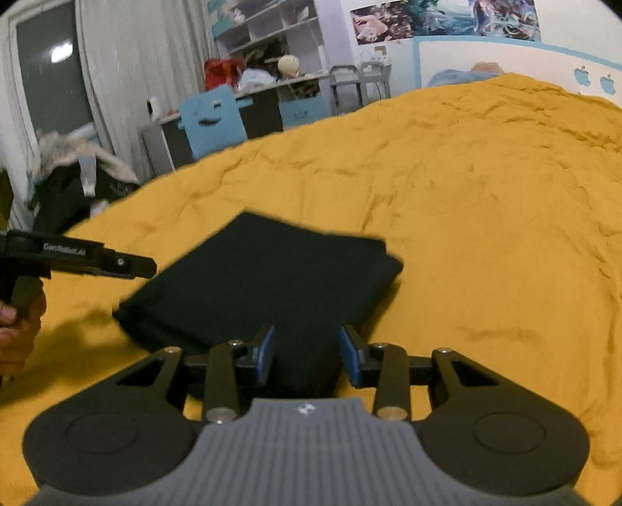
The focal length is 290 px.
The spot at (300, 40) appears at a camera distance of 1.76 meters.
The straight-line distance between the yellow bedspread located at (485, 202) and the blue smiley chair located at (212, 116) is 1.63 meters.
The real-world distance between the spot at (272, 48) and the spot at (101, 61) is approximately 1.47 meters.
